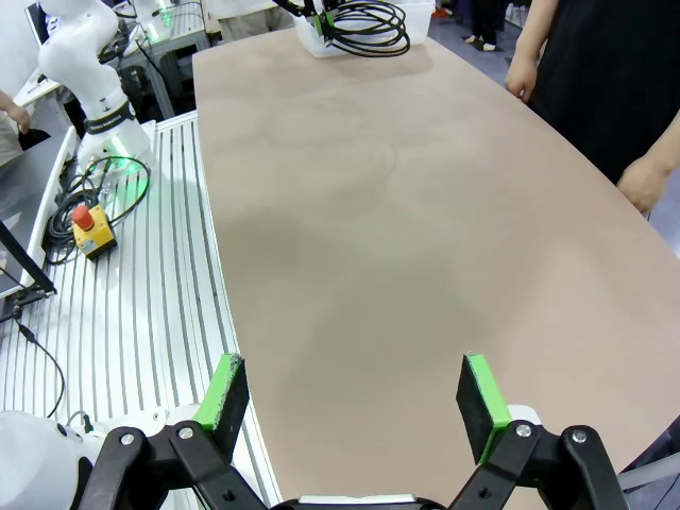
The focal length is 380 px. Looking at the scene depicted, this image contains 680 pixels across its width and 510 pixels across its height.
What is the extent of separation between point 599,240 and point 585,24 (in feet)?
1.331

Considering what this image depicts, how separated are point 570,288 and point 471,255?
0.422ft

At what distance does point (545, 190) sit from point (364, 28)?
1.786ft

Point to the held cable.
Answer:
(367,26)

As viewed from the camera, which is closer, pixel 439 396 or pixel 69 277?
pixel 439 396

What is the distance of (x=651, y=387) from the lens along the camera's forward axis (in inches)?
12.14

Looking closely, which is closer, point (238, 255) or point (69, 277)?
point (238, 255)

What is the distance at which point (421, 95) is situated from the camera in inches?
26.24

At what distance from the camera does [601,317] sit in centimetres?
36.9

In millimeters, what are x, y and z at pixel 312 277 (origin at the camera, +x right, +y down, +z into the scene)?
(-31, 18, 428)

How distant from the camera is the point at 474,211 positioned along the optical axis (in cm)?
47.6

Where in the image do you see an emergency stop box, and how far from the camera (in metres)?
(88, 230), 0.632 metres

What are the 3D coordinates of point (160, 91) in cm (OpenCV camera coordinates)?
(-96.2, -91.0, 175.3)

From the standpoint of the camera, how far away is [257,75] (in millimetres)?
763

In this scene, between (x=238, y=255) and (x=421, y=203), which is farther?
(x=421, y=203)

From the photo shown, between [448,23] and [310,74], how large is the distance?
3.512 metres

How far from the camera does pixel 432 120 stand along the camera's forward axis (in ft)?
1.994

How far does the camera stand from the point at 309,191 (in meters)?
0.514

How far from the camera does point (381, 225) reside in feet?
1.539
